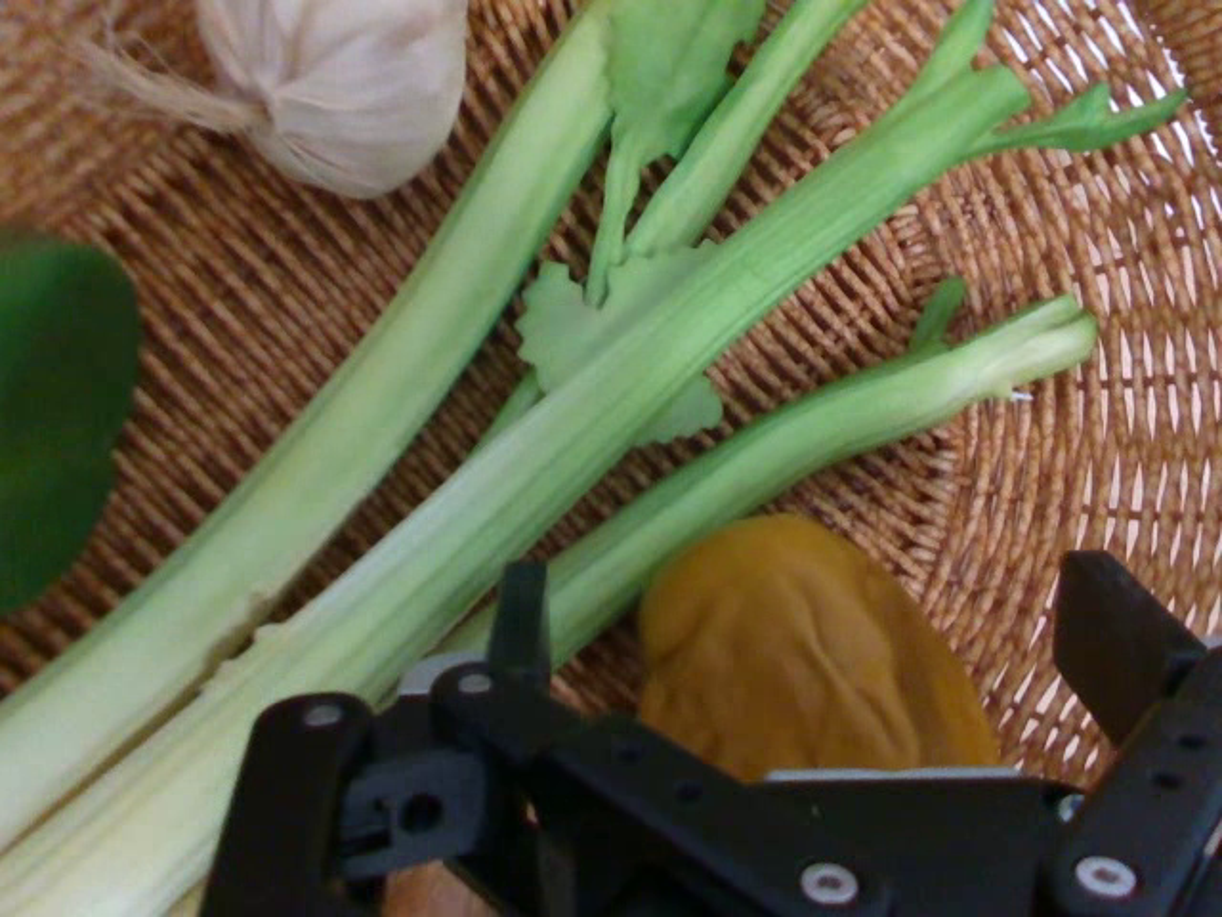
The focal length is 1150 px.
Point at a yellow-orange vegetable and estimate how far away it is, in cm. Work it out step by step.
Location: (804, 660)
Endpoints: (638, 654), (940, 636)
Size in the image = √((940 − 638)² + (654 − 636)²) = 303 px
Physical size ≈ 5.2 cm
Distance from the camera = focal length × physical size / size in the image = 1150 × 5.2 / 303 = 19.7 cm
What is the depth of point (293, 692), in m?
0.182
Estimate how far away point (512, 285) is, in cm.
21.7
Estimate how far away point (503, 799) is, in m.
0.133
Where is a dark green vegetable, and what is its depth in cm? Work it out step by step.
Location: (58, 421)
Endpoints: (71, 243), (71, 564)
Size in the image = 564 − 243 = 321 px
Physical size ≈ 5.4 cm
Distance from the camera = focal length × physical size / size in the image = 1150 × 5.4 / 321 = 19.3 cm
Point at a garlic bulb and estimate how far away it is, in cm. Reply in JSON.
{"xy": [337, 79], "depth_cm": 19.3}
